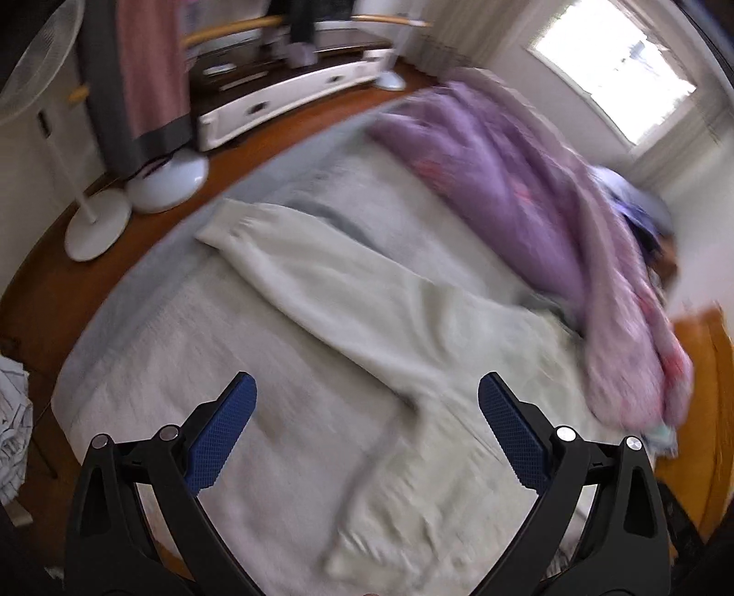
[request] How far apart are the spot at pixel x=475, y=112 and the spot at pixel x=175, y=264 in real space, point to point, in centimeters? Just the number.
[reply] 90.7
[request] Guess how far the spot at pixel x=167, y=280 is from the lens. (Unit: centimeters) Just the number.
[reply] 36.1
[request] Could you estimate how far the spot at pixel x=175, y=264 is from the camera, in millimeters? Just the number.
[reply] 374
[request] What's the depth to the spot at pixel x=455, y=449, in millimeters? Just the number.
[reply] 429
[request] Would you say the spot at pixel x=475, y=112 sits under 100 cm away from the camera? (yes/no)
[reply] Yes
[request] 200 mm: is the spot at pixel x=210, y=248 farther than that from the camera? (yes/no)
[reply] Yes
